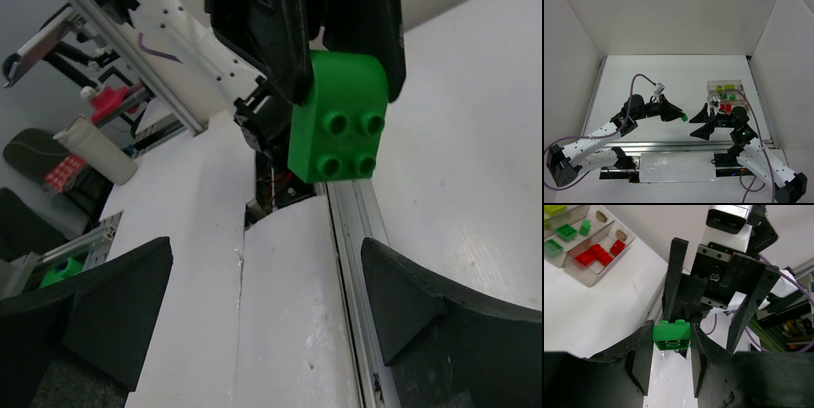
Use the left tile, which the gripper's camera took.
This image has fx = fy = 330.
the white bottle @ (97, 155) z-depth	82 centimeters.
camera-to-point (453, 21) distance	59 centimeters.
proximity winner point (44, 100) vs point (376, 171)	Point (376, 171).
